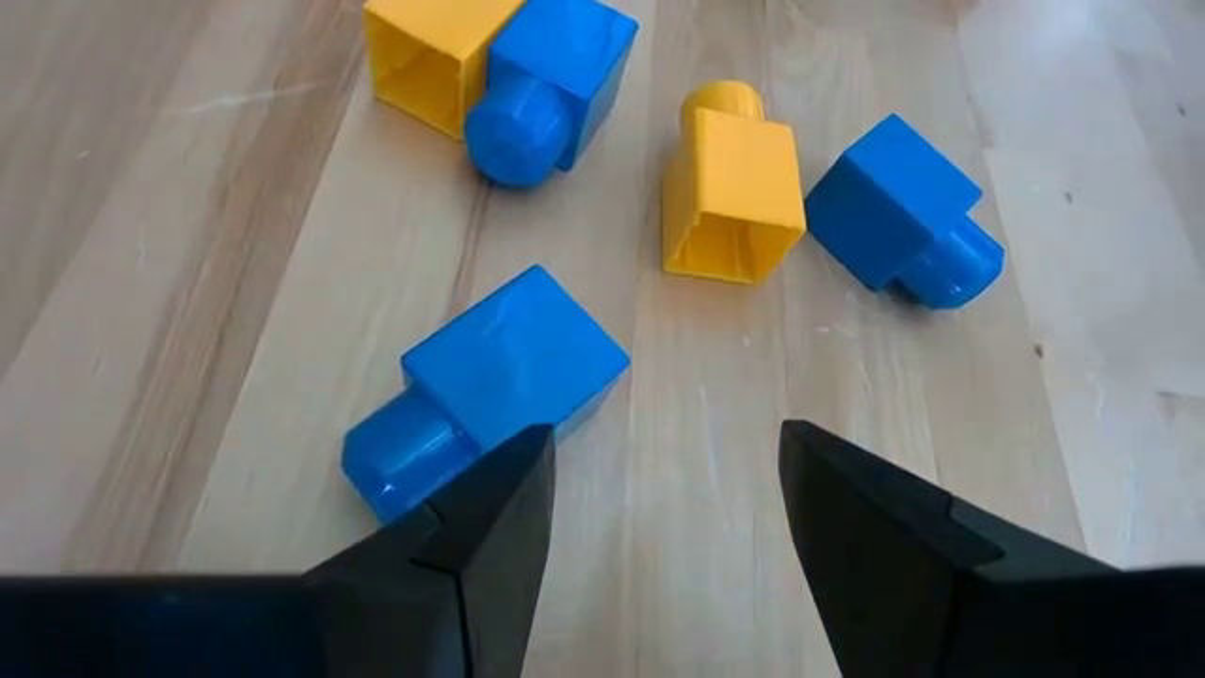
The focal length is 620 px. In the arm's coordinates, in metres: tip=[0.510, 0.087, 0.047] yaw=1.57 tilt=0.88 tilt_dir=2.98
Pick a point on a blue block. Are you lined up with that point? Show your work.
Blue block: at (494, 377)
Where the gripper would land, going straight down: (614, 510)
Error right in the picture ~ -0.032 m
Error up in the picture ~ 0.017 m
Picture right, in the arm's axes = (cos(yaw), sin(yaw)) = (cos(1.57), sin(1.57)) = (0.001, 1.000)
Picture up, in the arm's axes = (-sin(yaw), cos(yaw)) = (-1.000, 0.001)
Move = error right * picture right + error up * picture up = -0.032 * (0.001, 1.000) + 0.017 * (-1.000, 0.001) = (-0.017, -0.032) m
New position = tip + move = (0.510, 0.087) + (-0.017, -0.032) = (0.493, 0.055) m
Distance to move = sqrt((-0.017)**2 + (-0.032)**2) = 0.036 m
Lined up (within 0.02 m)? 0.036 >= 0.02, so no
